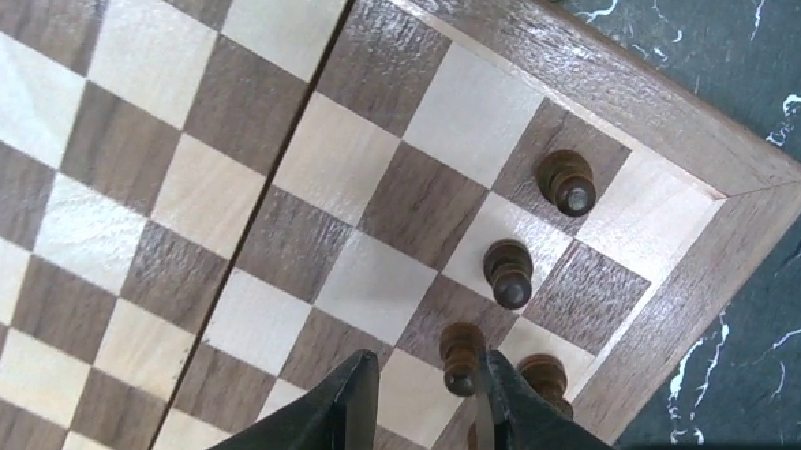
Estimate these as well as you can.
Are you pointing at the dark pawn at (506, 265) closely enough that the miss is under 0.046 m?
Yes
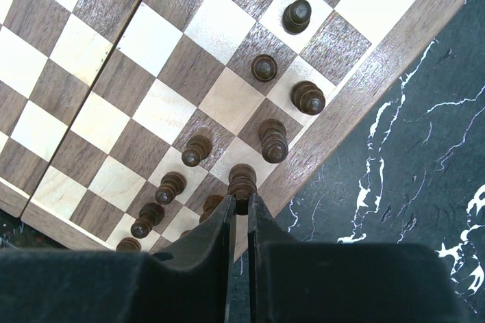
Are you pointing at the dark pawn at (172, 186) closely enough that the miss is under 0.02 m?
No
